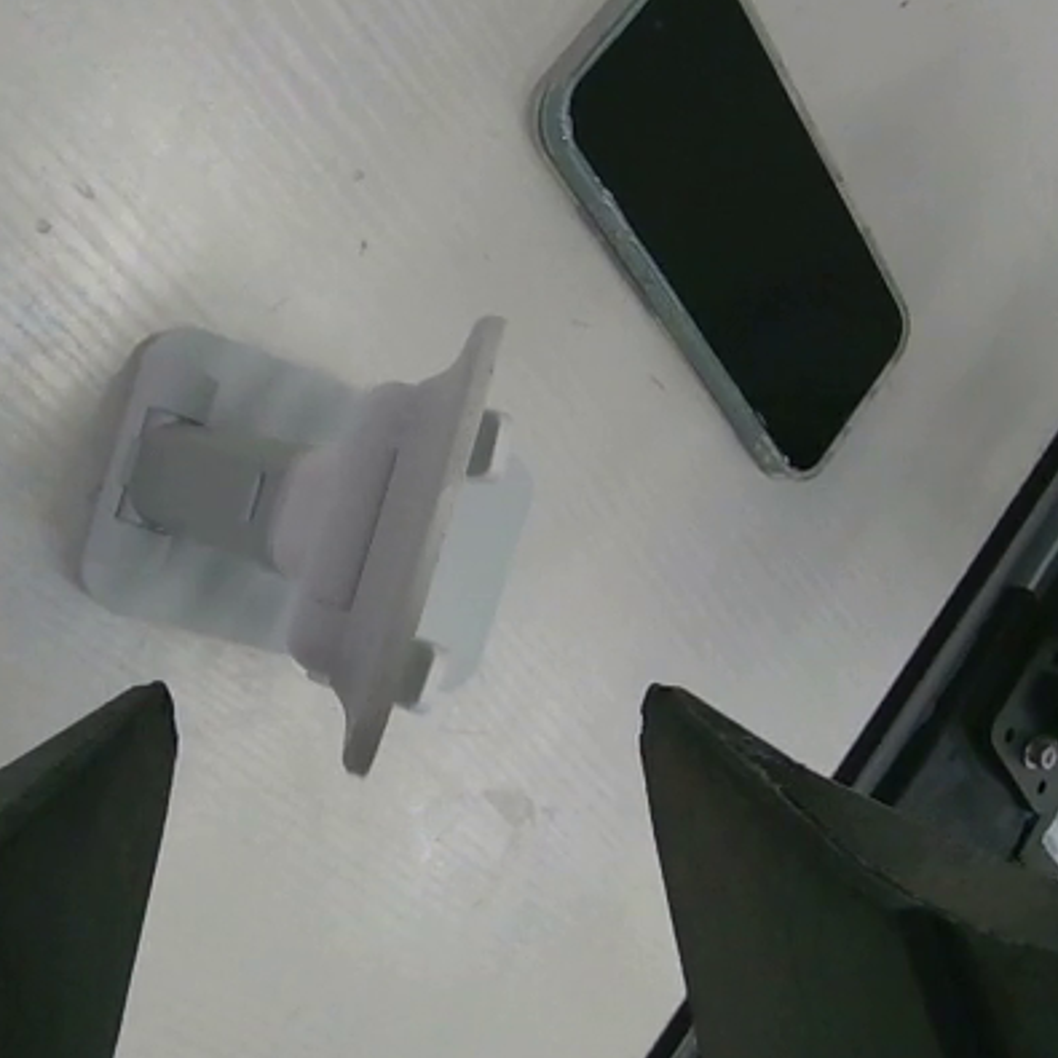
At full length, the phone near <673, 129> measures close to 15 centimeters.
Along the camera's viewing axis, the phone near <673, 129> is 28 centimeters out.
